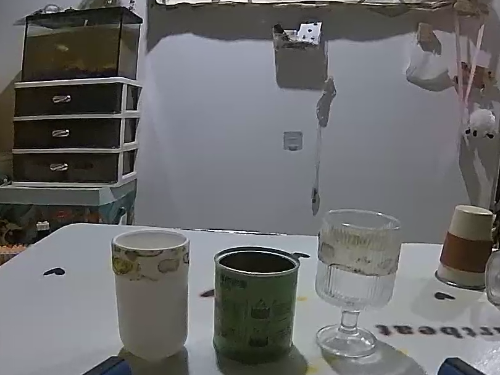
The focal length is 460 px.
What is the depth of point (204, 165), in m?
1.350
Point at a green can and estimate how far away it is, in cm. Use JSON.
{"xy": [253, 278], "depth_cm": 36.9}
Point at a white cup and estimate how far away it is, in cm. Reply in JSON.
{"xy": [150, 261], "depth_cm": 34.1}
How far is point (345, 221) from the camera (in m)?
0.423
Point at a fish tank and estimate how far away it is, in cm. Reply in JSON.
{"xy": [71, 44], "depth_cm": 105.3}
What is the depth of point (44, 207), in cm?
106.2
